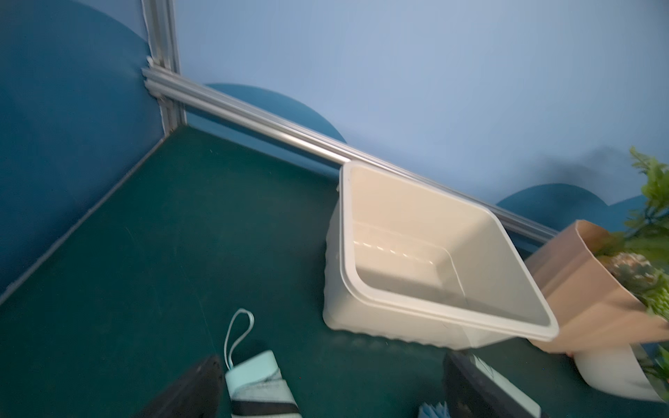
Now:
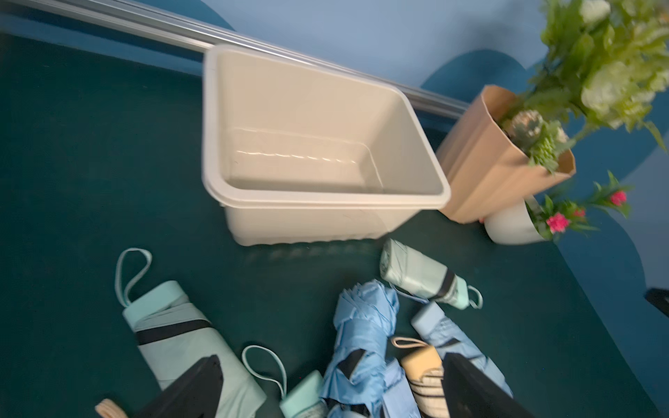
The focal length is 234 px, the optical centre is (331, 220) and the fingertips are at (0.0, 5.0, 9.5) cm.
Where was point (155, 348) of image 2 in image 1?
out of view
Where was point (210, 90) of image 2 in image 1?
[347, 196]
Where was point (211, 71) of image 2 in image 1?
[347, 181]
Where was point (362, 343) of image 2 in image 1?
out of view
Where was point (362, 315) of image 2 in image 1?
out of view
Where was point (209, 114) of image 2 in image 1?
[347, 217]
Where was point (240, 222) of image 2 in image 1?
[348, 311]
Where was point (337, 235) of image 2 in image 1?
[420, 338]
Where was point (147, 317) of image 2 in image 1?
[247, 387]
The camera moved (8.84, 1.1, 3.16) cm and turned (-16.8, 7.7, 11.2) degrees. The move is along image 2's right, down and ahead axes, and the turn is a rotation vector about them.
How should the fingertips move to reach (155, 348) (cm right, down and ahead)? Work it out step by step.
Same point in image 1: out of view, so can't triangulate
Depth by eye ≈ 21.9 cm
Right of the camera ≈ -16.5 cm
Down from the camera ≈ 11.2 cm
From the fingertips = (right, down, depth) - fingertips = (-16.5, 11.2, 21.9) - (0.0, 5.0, 9.5) = (-16.5, 6.2, 12.4) cm
Between the fingers? no
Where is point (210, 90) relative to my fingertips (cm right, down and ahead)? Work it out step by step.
Same point in image 1: (347, 196)
Lens distortion: small
Corrected for the turn = (347, 196) rotated by (16.8, -7.7, -11.2) degrees = (303, 123)
Parallax in x = 303 - 210 = 93 px
Pixels from centre = 303 - 331 = -28 px
Depth = (focal length * move right - pixels from centre * move ahead) / parallax = (234 * 8.84 - (-28) * 3.16) / 93 = (2068.56 - (-88.48)) / 93 = 2157.04 / 93 = 23.2 cm
Right of the camera ≈ -11.9 cm
Down from the camera ≈ -12.1 cm
From the fingertips = (right, down, depth) - fingertips = (-11.9, -12.1, 23.2) - (0.0, 5.0, 9.5) = (-11.9, -17.1, 13.7) cm
Between the fingers? no
